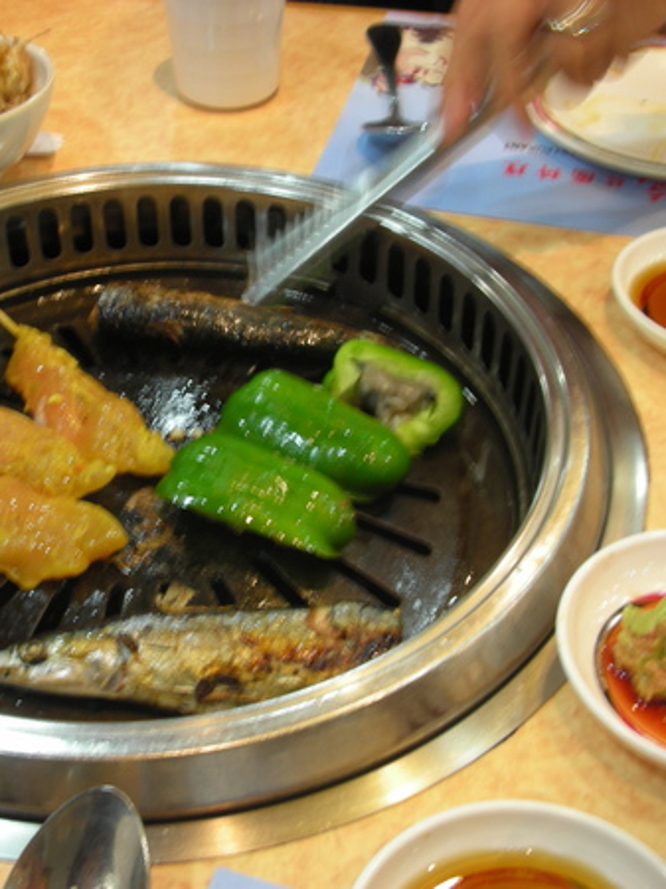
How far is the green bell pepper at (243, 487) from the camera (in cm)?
48.0
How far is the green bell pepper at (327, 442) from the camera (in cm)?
50.3
